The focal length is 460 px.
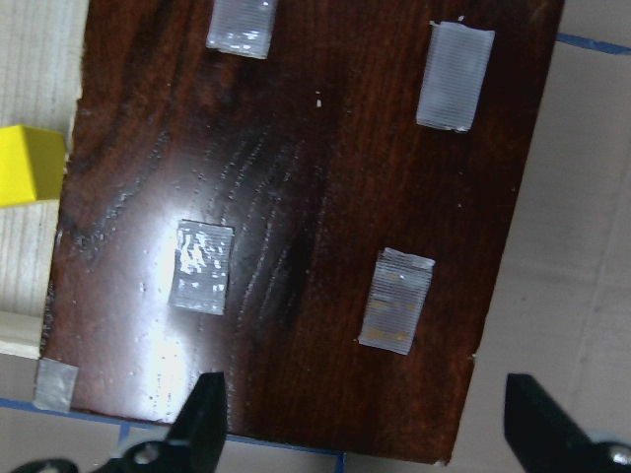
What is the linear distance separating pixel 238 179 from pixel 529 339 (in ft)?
1.281

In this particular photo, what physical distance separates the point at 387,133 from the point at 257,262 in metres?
0.105

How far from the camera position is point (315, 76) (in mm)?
255

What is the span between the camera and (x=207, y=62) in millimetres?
251

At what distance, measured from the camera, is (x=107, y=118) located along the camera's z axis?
25.2cm

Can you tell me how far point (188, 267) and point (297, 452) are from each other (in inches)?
13.01

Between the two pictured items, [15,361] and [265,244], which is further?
[15,361]

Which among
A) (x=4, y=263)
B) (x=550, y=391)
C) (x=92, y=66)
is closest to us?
(x=92, y=66)

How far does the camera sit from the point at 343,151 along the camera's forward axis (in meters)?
0.261

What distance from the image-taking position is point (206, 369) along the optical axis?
0.272 metres

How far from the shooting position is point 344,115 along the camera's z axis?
0.259 meters

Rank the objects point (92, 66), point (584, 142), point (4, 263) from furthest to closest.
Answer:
point (584, 142) → point (4, 263) → point (92, 66)

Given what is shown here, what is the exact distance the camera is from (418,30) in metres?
0.255

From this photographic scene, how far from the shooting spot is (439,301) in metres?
0.275

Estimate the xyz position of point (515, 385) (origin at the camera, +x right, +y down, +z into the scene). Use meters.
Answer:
(0.055, 0.043, 0.133)

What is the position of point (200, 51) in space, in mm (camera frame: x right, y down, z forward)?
(-67, -100, 250)

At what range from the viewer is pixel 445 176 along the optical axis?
26.6 cm

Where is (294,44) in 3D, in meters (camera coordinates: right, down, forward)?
(-0.016, -0.105, 0.253)

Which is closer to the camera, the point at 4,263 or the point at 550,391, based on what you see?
the point at 4,263

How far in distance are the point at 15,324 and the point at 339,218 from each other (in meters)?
0.254

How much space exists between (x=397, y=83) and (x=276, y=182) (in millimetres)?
88

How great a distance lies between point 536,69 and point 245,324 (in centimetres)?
22.1

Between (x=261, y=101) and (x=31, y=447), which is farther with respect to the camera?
(x=31, y=447)
